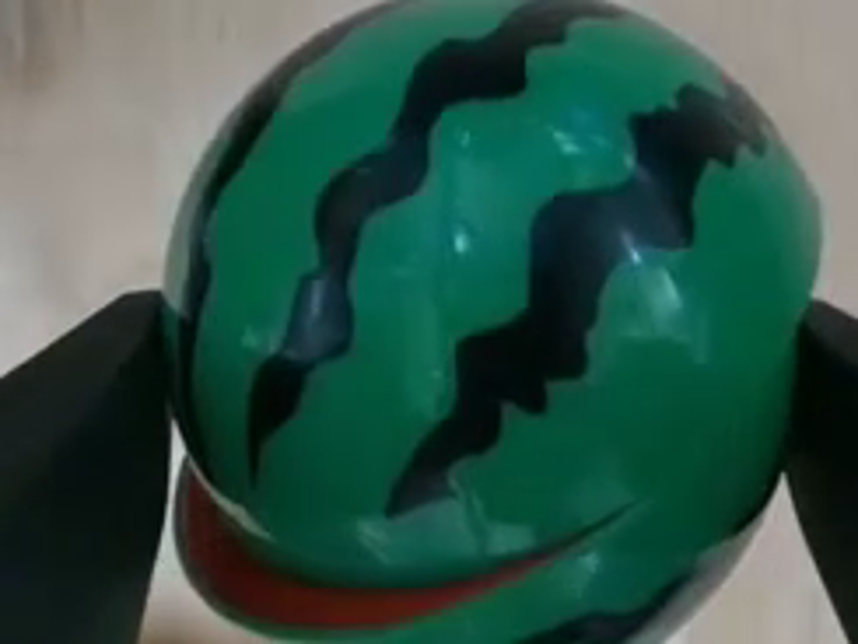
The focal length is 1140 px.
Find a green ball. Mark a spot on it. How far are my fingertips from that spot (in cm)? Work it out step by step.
Where the fingertips would meet: at (499, 363), depth ≈ 11.0 cm
Green ball: at (499, 243), depth ≈ 8.7 cm
Forward = object depth - fingertip depth = 8.7 - 11.0 = -2.3 cm
Right of the fingertips ≈ -0.2 cm
Down from the fingertips ≈ -1.3 cm
Straight-line distance = sqrt(forward^2 + right^2 + down^2) = sqrt((-2.3)^2 + (-0.2)^2 + (-1.3)^2) = 2.6 cm
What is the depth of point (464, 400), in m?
0.087
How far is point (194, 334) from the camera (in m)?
0.095
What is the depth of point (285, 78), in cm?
10.1
